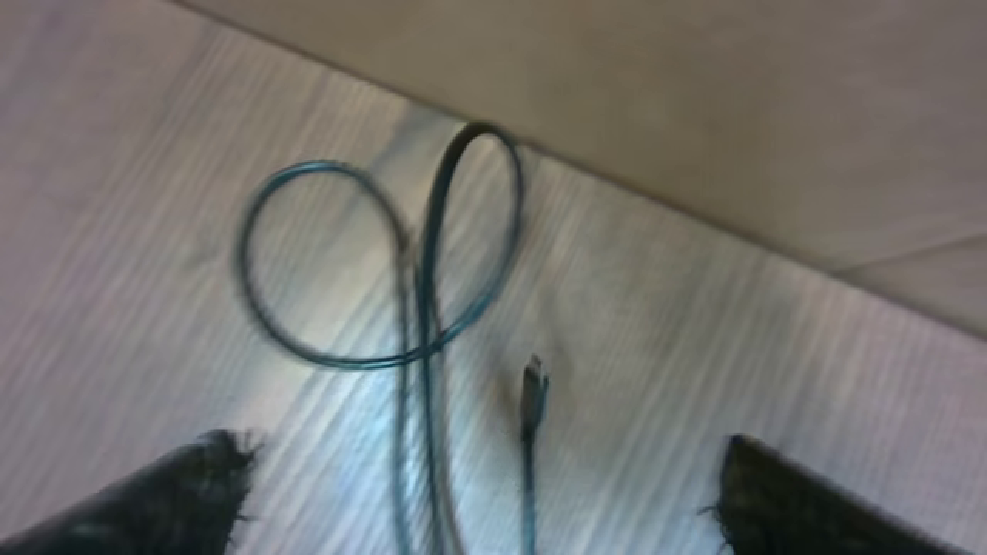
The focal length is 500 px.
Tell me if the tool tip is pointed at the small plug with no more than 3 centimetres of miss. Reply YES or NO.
NO
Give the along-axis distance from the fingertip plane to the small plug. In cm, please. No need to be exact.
The approach depth from the fingertips to the small plug is about 11 centimetres.
